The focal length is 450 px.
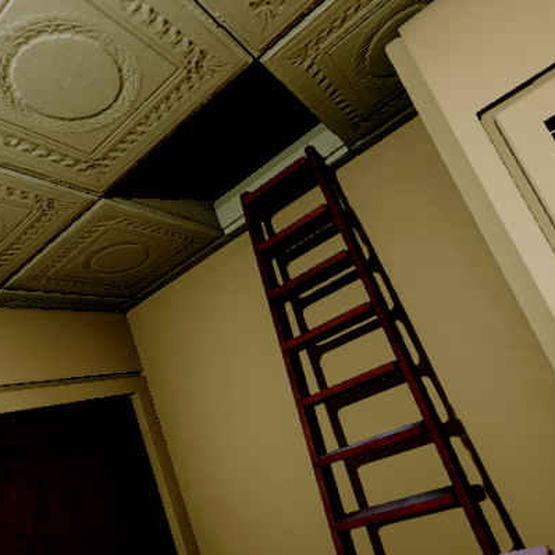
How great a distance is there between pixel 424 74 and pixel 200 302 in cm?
212

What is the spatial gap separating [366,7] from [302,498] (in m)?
2.65

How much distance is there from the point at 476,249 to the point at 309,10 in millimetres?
1435

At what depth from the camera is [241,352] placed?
3117 millimetres

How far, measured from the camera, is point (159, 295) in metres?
3.57

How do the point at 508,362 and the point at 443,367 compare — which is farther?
the point at 443,367

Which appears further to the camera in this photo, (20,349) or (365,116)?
(20,349)

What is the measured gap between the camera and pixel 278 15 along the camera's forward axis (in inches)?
67.9

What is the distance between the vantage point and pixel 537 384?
219cm

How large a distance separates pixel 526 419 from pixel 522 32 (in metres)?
1.73

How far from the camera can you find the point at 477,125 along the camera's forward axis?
5.86ft

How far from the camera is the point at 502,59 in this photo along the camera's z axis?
5.81 ft

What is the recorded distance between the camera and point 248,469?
2.99 m

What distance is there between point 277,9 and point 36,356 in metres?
2.48

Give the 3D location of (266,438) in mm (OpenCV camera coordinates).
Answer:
(-77, 1112, 2941)

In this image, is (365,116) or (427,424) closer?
(427,424)

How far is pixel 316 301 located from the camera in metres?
2.87

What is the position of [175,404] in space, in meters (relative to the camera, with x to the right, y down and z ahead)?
(-0.79, 0.99, 3.37)

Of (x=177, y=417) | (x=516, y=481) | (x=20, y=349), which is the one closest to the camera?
(x=516, y=481)

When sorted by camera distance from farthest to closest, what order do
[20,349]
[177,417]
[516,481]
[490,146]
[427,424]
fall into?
1. [177,417]
2. [20,349]
3. [516,481]
4. [427,424]
5. [490,146]

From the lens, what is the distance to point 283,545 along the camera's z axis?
2.79 m

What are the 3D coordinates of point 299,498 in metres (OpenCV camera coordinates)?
(0.14, 1.45, 2.77)

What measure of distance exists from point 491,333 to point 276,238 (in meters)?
1.27
